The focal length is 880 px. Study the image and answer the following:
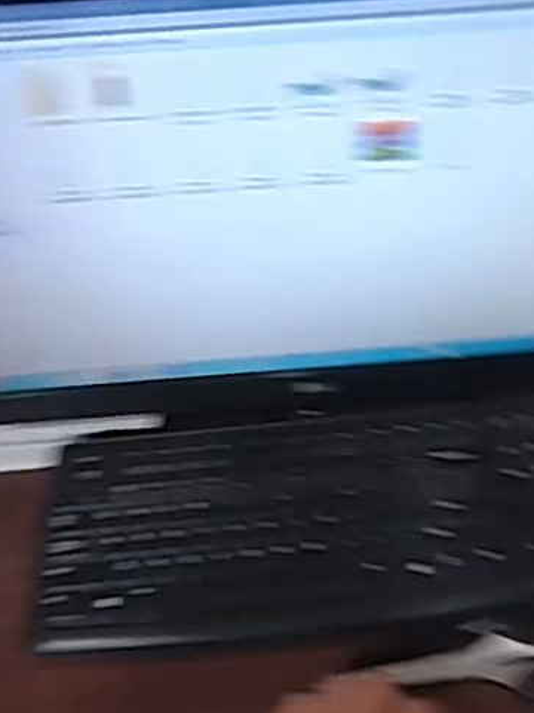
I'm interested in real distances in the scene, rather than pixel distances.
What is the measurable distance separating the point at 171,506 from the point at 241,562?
0.210 feet

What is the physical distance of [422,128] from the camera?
0.478 meters

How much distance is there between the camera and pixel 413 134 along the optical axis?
480 mm

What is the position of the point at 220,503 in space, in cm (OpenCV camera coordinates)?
(-3.0, 9.5, 57.7)

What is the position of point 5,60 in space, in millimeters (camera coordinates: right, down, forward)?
(-132, -150, 451)

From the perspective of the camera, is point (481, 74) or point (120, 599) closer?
point (481, 74)

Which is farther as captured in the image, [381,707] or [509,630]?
[509,630]

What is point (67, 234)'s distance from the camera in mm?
548

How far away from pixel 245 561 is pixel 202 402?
0.376 feet

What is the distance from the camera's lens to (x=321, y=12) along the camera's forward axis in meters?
0.448

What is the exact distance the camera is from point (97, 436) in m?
0.624

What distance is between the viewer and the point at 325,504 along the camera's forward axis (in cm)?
56.5

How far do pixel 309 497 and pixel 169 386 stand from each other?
118mm

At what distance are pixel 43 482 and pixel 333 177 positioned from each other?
11.88 inches

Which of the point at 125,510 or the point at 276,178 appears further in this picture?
the point at 125,510

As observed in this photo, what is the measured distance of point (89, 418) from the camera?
1.985ft

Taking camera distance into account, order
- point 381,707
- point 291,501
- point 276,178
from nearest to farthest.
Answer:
point 381,707, point 276,178, point 291,501

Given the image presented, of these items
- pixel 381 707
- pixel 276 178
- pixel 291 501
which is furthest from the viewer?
pixel 291 501

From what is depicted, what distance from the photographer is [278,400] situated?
65.9 centimetres

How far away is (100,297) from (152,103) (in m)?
0.155

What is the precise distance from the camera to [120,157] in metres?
0.491

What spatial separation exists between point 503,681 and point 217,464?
226mm

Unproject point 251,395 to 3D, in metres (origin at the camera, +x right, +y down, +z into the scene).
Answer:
(-0.010, 0.027, 0.625)
